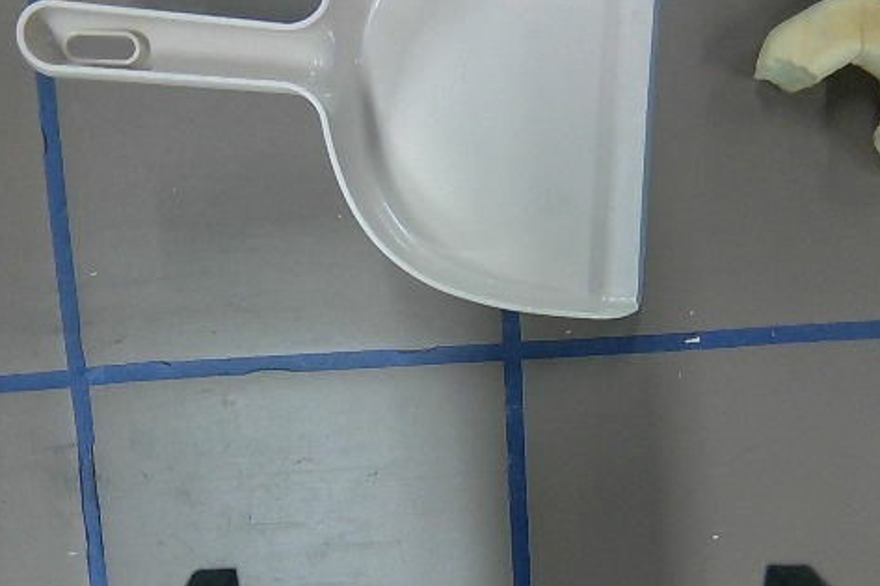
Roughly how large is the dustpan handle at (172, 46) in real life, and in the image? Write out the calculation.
Actual span ≈ 13.5 cm
Edge pixels: (16, 36), (330, 58)
Span in the image = √((330 - 16)² + (58 - 36)²) = 315 px
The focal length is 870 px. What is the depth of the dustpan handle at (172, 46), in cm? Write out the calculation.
Depth = focal length × actual span / span in the image = 870 × 13.5 / 315 = 37.3 cm
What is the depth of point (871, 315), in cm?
46.7
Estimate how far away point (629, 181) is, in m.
0.457
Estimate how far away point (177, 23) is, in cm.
37.5
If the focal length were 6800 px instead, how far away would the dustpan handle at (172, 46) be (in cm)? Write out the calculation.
Depth = focal length × actual span / span in the image = 6800 × 13.5 / 315 = 291.4 cm
